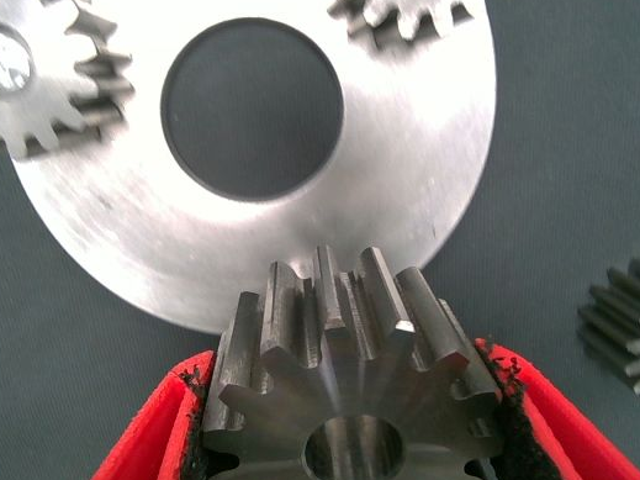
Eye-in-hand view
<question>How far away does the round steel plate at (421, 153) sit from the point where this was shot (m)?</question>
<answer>0.137</answer>
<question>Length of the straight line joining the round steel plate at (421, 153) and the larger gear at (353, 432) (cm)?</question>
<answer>8.3</answer>
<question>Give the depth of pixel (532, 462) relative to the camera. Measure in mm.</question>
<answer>71</answer>
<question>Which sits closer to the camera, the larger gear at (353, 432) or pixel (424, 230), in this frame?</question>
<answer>larger gear at (353, 432)</answer>
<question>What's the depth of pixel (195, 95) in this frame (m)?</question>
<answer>0.132</answer>
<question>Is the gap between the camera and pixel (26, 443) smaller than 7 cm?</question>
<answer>no</answer>
